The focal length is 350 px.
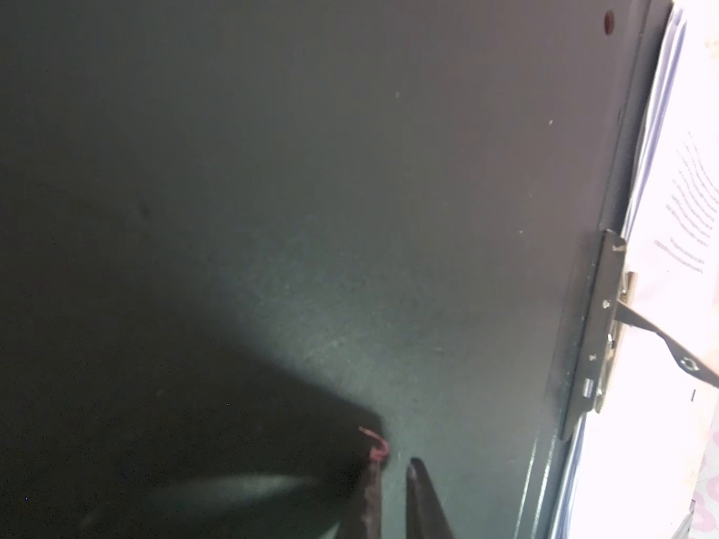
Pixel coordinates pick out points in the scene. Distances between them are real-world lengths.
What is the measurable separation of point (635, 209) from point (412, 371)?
14.6cm

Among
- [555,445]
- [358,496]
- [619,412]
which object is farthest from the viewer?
[619,412]

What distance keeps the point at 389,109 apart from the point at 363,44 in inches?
0.47

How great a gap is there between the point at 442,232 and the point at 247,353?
52 millimetres

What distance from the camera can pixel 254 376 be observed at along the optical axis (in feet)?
0.214

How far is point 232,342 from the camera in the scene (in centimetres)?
6.2

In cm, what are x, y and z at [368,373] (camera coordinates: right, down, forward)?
(0.3, 2.2, 8.1)

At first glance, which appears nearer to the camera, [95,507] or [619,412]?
[95,507]

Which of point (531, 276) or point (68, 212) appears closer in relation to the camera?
point (68, 212)

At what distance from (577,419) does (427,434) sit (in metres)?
0.100

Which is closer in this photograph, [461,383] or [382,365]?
[382,365]

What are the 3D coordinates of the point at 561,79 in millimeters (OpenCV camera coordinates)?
(64, -56, 107)

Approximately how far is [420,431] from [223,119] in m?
0.084

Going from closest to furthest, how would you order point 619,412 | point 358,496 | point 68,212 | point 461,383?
point 68,212, point 358,496, point 461,383, point 619,412

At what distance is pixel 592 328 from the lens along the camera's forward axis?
14.7 centimetres

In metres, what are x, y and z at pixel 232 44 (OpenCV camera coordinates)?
(-0.019, -0.032, 0.056)

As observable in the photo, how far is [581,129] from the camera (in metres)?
0.120

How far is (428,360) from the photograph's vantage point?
3.64 inches

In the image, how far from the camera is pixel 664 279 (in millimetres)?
206

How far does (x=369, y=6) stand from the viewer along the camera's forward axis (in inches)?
2.66

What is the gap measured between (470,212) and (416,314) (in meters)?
0.030

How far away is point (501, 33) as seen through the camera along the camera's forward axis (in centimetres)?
8.8

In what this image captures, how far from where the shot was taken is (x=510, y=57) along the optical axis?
92mm
